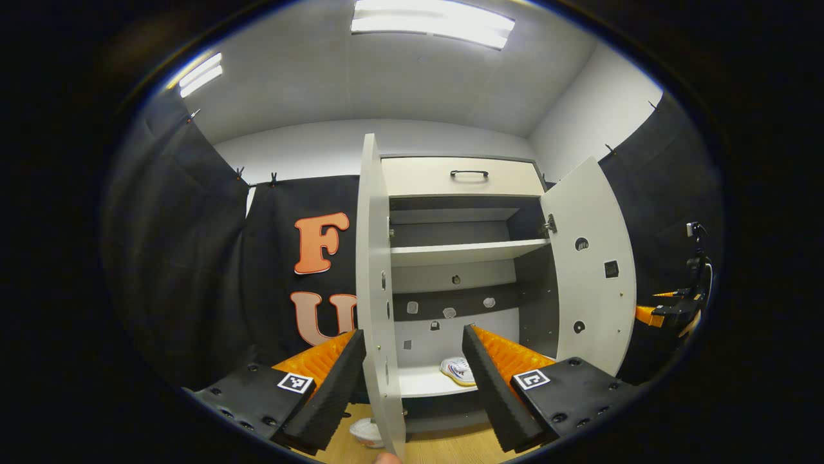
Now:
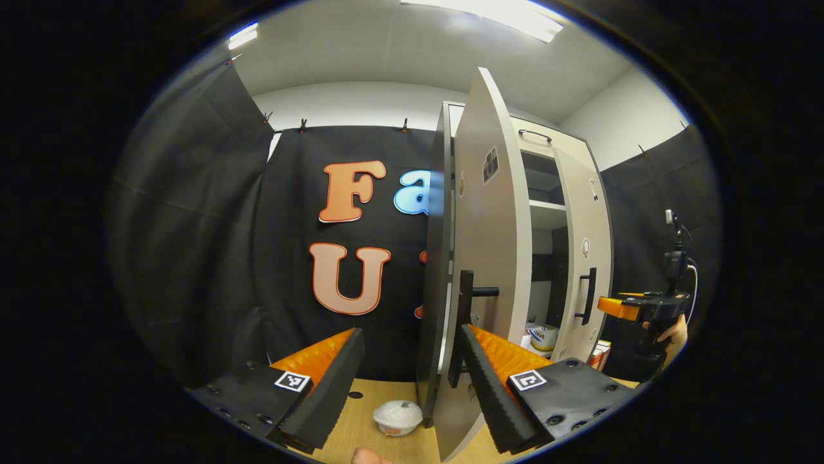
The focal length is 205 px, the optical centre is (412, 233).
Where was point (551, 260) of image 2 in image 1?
[516, 288]
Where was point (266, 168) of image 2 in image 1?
[245, 224]
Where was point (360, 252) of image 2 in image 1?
[333, 299]
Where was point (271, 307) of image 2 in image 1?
[264, 348]
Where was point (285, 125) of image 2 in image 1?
[258, 179]
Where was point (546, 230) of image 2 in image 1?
[508, 260]
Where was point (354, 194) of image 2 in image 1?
[322, 247]
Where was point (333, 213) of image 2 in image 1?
[306, 265]
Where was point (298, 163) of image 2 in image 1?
[273, 218]
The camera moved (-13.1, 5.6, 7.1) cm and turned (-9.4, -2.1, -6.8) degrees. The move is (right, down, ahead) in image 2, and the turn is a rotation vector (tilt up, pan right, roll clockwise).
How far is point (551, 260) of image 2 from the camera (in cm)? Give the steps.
Same point in image 1: (516, 288)
Lens distortion: too large to triangulate
Depth by eye ≈ 67.3 cm
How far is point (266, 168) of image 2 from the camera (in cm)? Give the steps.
Same point in image 1: (245, 224)
Lens distortion: too large to triangulate
Depth by eye ≈ 73.4 cm
